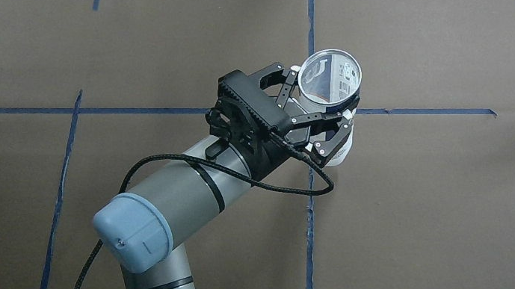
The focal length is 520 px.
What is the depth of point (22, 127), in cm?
88.6
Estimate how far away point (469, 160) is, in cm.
86.6
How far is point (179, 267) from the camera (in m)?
0.602
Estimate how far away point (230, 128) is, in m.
0.538
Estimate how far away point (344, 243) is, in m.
0.819
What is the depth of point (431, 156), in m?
0.867
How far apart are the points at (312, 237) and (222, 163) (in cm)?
31.3
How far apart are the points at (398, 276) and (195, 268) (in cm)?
31.1
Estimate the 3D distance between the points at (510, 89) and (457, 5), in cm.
19.3
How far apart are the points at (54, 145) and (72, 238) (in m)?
0.165
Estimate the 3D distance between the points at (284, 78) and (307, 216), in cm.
26.2
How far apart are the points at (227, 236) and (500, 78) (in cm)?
54.7
